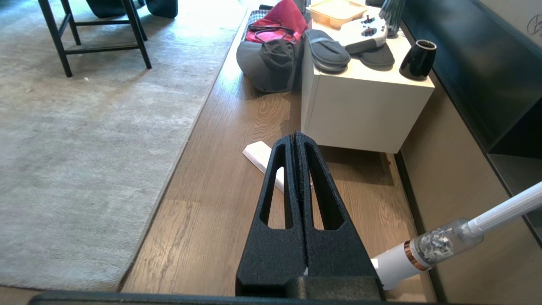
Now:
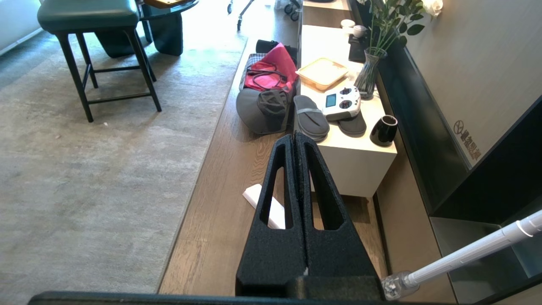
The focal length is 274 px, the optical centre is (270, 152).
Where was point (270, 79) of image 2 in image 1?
[274, 35]
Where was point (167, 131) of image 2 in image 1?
[157, 88]
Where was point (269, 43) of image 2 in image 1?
[273, 8]
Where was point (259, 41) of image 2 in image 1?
[261, 6]
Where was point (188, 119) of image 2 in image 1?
[181, 77]
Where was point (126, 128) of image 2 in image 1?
[109, 84]
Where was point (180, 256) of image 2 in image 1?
[166, 217]
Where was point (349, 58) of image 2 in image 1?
[367, 3]
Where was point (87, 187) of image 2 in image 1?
[59, 141]
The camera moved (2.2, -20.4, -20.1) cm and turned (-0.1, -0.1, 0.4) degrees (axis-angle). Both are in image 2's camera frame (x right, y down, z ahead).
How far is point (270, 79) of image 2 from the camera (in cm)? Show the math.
Same point in image 1: (274, 35)
Lens distortion: small
With the camera's turn undone = (274, 35) rotated by (0.1, 0.1, -0.4) degrees = (274, 34)
Shift in y = 34 - 79 = -45 px
Pixels from centre = 34 - 152 = -118 px
Depth = (focal length × move down - pixels from centre × move ahead) / shift = (274 × (-20.4) - (-118) × (-20.1)) / (-45) = (-5589.6 - 2371.8) / (-45) = -7961.4 / (-45) = 176.9 cm
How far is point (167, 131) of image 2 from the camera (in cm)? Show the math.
Same point in image 1: (157, 88)
Lens distortion: small
With the camera's turn undone = (157, 88) rotated by (0.1, 0.1, -0.4) degrees = (157, 88)
Shift in y = 88 - 131 = -43 px
Pixels from centre = 88 - 152 = -64 px
Depth = (focal length × move down - pixels from centre × move ahead) / shift = (274 × (-20.4) - (-64) × (-20.1)) / (-43) = (-5589.6 - 1286.4) / (-43) = -6876 / (-43) = 159.9 cm
